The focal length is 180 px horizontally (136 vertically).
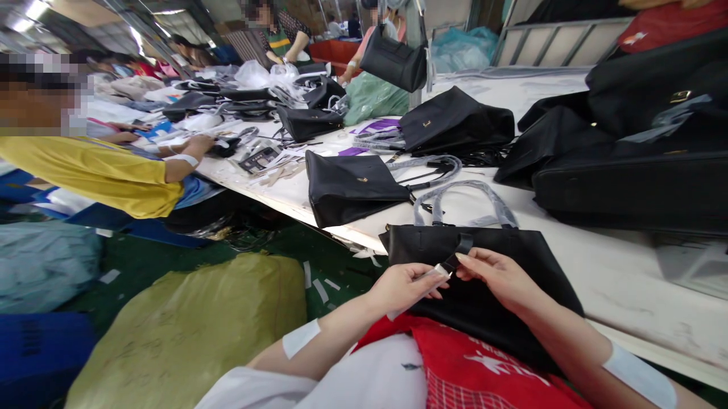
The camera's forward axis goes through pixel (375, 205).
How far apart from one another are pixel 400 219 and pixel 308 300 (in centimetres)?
97.1

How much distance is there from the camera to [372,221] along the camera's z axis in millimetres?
487

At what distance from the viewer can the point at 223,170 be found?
2.610 feet

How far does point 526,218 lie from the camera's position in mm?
416

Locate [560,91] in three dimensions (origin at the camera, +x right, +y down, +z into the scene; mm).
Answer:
(843, -688, 814)

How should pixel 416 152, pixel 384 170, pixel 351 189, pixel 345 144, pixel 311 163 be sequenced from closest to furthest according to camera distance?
1. pixel 351 189
2. pixel 311 163
3. pixel 384 170
4. pixel 416 152
5. pixel 345 144

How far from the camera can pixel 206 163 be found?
2.803 ft

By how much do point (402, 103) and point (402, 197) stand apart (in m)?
0.750

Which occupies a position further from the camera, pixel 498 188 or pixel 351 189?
pixel 498 188

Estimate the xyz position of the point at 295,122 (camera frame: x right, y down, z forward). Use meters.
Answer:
(-0.358, -0.479, 0.789)

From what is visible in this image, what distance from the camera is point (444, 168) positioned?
23.94 inches

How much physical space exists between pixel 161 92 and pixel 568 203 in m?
3.432

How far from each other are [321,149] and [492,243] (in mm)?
781

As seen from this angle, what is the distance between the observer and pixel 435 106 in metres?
0.667

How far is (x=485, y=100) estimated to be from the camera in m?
0.932

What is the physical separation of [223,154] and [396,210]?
3.066 feet

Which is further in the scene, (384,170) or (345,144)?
(345,144)

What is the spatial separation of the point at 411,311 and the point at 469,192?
1.372 feet

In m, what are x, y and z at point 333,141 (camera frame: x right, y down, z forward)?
(-0.204, -0.396, 0.845)

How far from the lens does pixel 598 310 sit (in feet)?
0.994

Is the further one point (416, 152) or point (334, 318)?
point (416, 152)

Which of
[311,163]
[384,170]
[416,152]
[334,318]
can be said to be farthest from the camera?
[416,152]

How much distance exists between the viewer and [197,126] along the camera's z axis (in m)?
1.144
